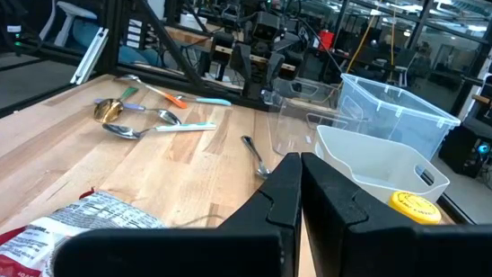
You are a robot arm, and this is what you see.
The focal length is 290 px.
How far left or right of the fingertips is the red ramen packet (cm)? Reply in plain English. The sideways correction needed to align the end effector with the red ramen packet is 20.2 centimetres left.
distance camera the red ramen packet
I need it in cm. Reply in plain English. The picture puts the red ramen packet at a depth of 21.8 centimetres.
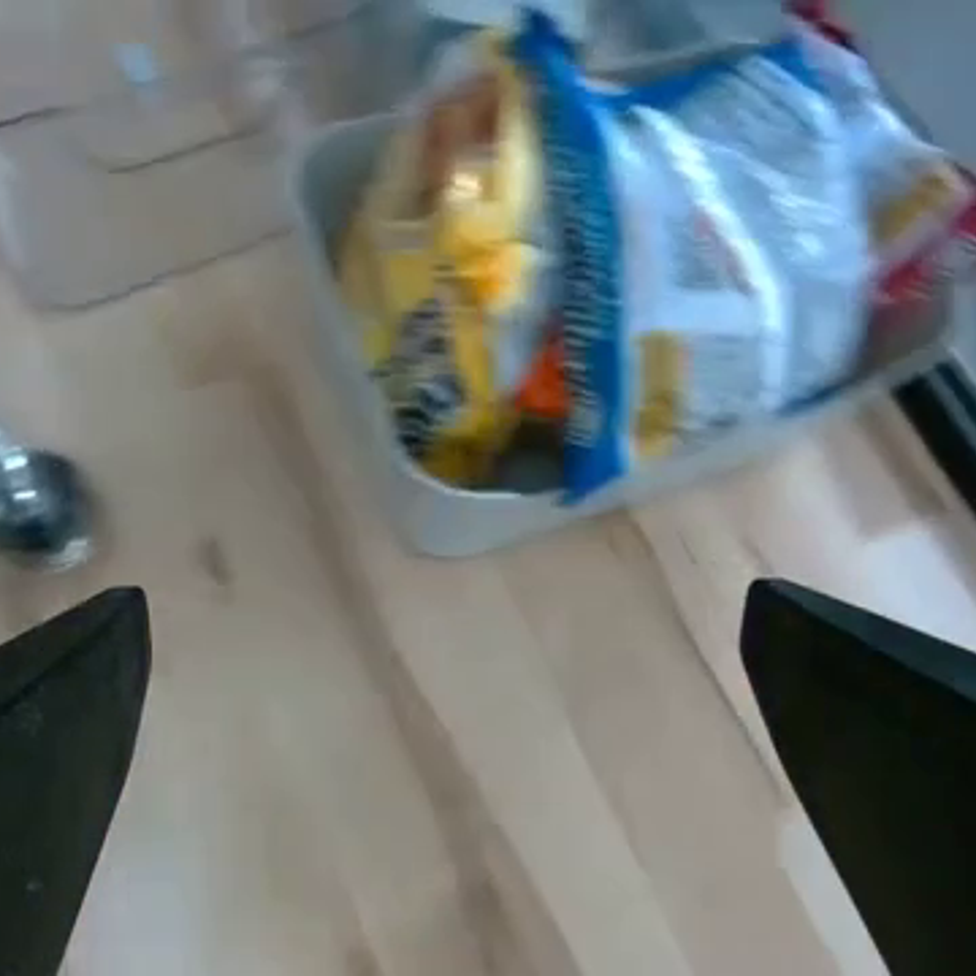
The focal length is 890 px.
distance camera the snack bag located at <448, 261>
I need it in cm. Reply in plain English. The picture puts the snack bag located at <448, 261> at a depth of 24.4 centimetres.
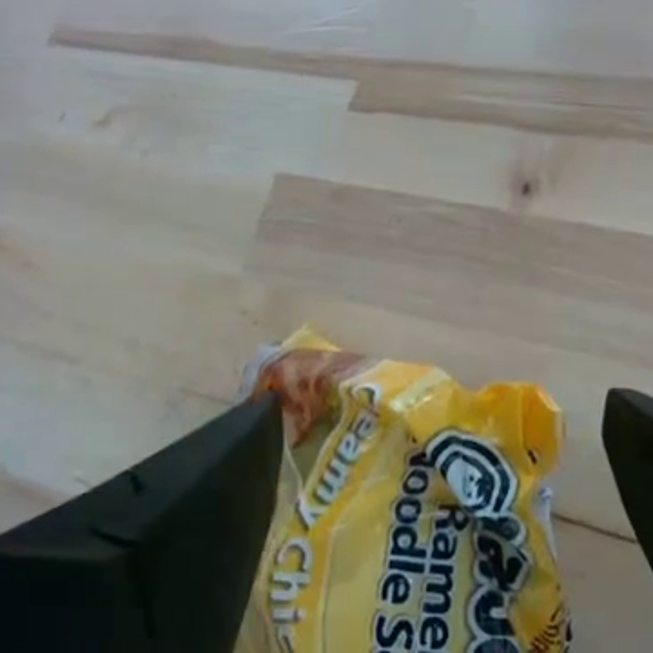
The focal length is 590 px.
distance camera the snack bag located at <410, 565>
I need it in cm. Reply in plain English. The picture puts the snack bag at a depth of 12.8 centimetres.
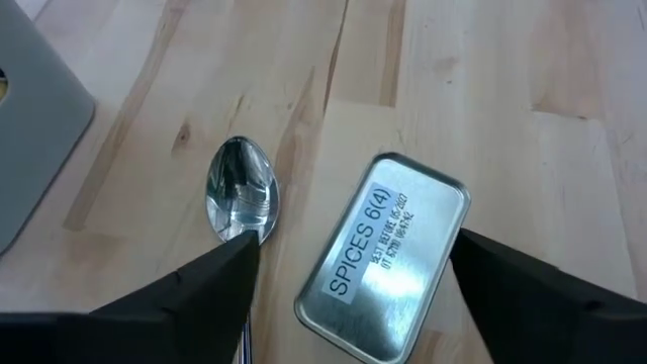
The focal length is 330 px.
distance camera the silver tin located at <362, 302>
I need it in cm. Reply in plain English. The picture puts the silver tin at a depth of 8.9 centimetres.
